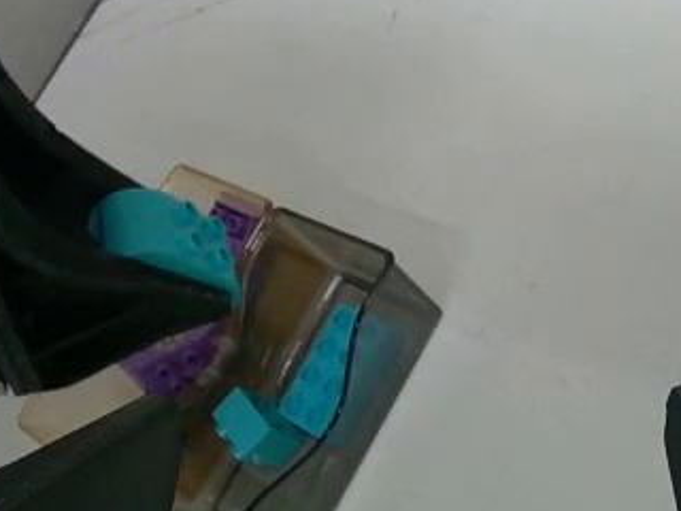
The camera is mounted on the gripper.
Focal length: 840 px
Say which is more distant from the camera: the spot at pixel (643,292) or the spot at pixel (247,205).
the spot at pixel (247,205)
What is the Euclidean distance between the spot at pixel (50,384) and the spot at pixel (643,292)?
248 millimetres
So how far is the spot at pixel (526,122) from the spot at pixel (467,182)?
45 millimetres
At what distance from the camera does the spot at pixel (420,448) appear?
394 millimetres
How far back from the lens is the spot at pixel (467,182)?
446 millimetres
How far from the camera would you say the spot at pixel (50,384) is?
308 millimetres
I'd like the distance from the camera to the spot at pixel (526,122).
442 millimetres
